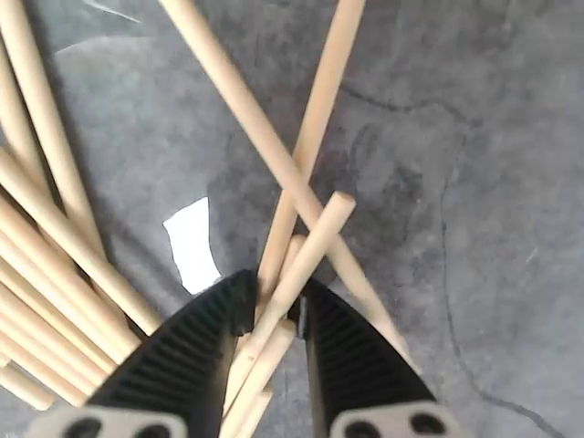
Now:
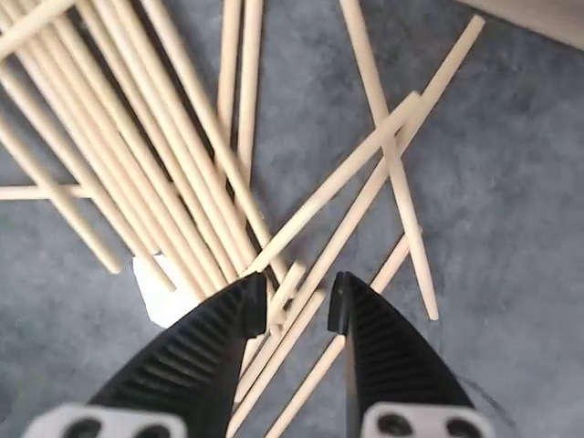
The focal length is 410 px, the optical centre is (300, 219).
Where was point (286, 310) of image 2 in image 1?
hidden
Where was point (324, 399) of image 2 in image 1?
out of view
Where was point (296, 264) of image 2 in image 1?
hidden
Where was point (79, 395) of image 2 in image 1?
out of view
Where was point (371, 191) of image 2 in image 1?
[279, 217]
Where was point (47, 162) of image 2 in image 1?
out of view
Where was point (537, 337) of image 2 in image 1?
[561, 359]
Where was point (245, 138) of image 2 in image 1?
[73, 181]
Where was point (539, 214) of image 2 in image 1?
[534, 200]
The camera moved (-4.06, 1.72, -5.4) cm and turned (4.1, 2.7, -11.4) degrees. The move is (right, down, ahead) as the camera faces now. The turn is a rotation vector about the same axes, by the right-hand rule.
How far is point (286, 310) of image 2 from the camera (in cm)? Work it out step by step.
Match in image 1: hidden, so can't triangulate
Depth by eye ≈ 18.8 cm
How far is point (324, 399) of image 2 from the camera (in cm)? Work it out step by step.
Match in image 1: out of view, so can't triangulate
Depth by eye ≈ 20.5 cm
